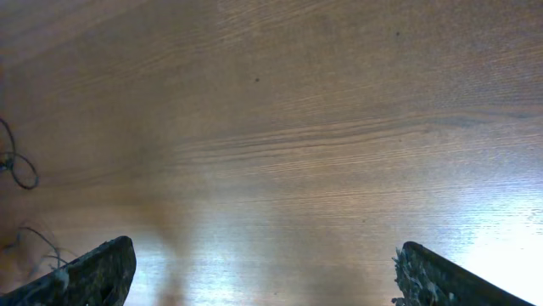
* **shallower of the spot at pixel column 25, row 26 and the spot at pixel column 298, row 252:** The spot at pixel column 298, row 252.
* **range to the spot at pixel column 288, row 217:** 16.5 in.
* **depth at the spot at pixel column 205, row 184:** 18.1 in.
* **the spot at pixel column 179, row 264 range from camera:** 20.4 in.
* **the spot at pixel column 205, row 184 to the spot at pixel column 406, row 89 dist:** 12.9 in.
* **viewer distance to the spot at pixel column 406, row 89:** 13.0 in.
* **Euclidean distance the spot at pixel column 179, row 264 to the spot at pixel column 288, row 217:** 9.8 in.
